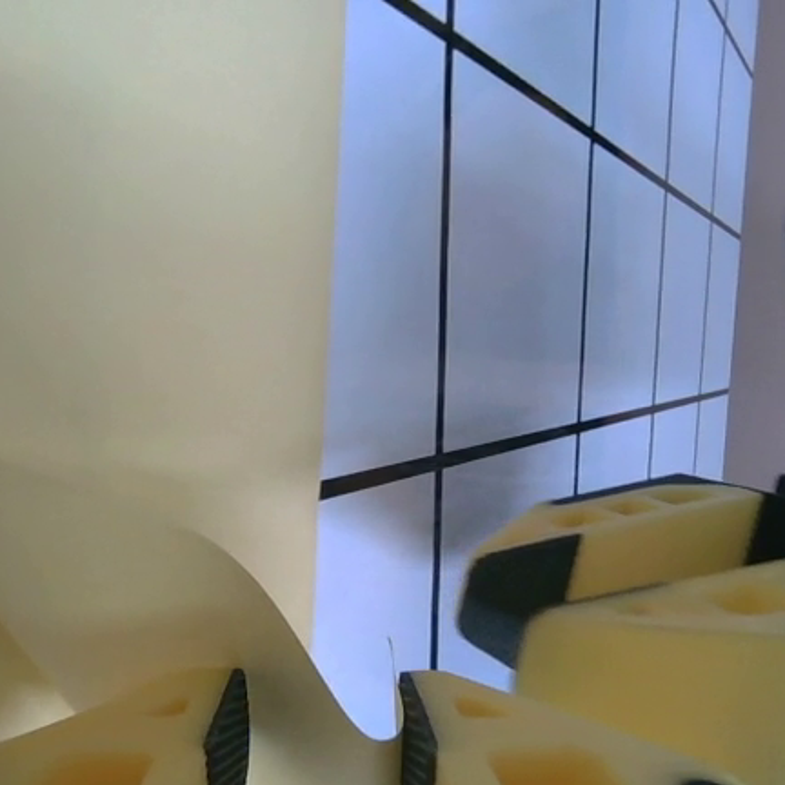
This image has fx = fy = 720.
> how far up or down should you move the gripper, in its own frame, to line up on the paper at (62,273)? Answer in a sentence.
The up/down move of the end effector in its own frame that lines it up with the paper at (62,273) is 5.0 centimeters up.
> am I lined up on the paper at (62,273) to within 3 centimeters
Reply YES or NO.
NO.
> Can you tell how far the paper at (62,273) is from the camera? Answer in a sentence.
The camera is separated from the paper at (62,273) by 9.4 centimeters.
